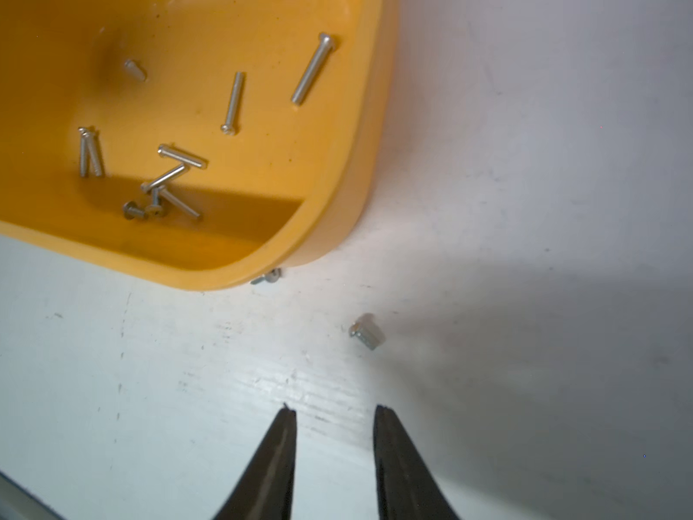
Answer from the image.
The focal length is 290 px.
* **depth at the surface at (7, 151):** 16.5 cm.
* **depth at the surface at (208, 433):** 15.4 cm.
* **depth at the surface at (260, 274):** 8.0 cm.
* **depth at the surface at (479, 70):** 13.0 cm.
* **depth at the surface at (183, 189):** 16.6 cm.
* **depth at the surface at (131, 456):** 16.7 cm.
